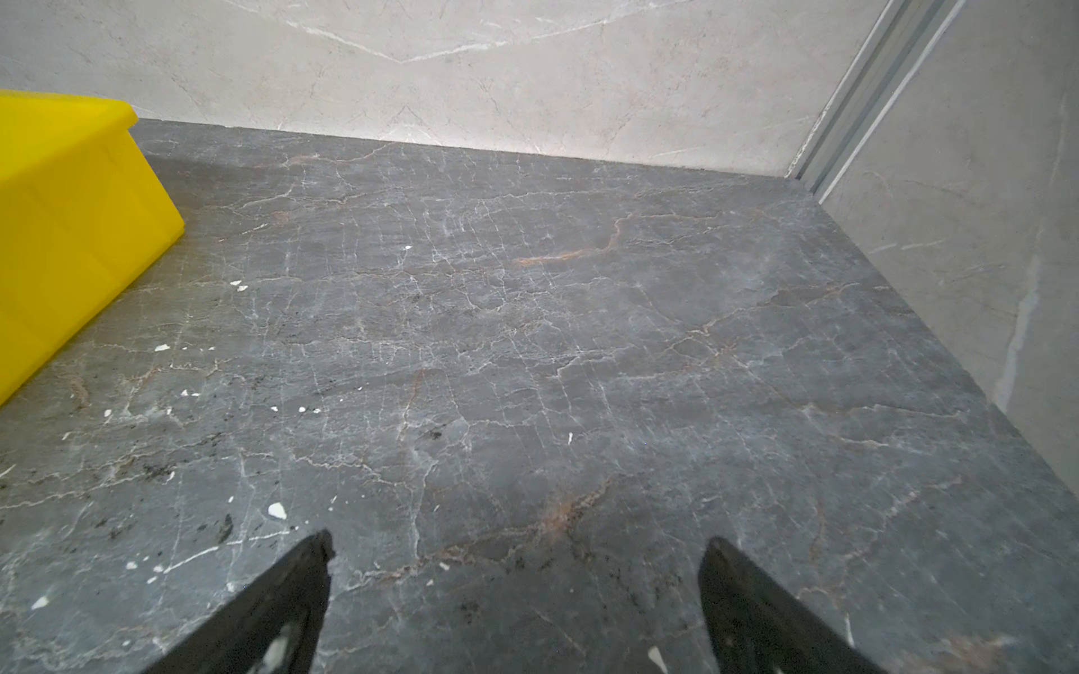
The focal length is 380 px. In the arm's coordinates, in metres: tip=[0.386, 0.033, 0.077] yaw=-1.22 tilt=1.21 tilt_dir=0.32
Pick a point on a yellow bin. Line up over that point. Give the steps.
Yellow bin: pixel (91, 221)
Where the gripper would land: (504, 604)
Error right in the picture ≈ -0.234 m
Error up in the picture ≈ 0.159 m
Picture right, in the arm's axes = (cos(yaw), sin(yaw)) = (cos(-1.22), sin(-1.22)) = (0.344, -0.939)
Picture up, in the arm's axes = (-sin(yaw), cos(yaw)) = (0.939, 0.344)
Move = error right · picture right + error up · picture up = -0.234 · (0.344, -0.939) + 0.159 · (0.939, 0.344) = (0.069, 0.274) m
Goal = tip + move = (0.386, 0.033) + (0.069, 0.274) = (0.455, 0.307) m
Length of the move = √(0.069² + 0.274²) = 0.283 m
Already lined up (within 0.02 m)? 0.283 ≥ 0.02, so no
